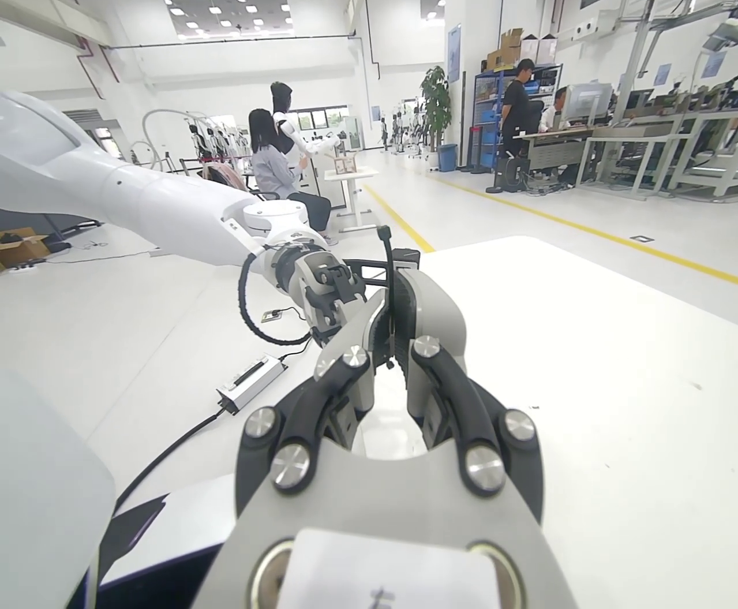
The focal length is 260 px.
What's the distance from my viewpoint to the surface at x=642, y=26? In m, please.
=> 2.42 m
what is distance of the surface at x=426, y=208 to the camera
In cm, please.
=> 340 cm
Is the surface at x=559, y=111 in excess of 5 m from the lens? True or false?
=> false
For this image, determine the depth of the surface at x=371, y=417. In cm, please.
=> 34 cm
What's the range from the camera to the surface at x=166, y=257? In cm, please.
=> 305 cm
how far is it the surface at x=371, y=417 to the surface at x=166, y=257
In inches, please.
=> 141 in
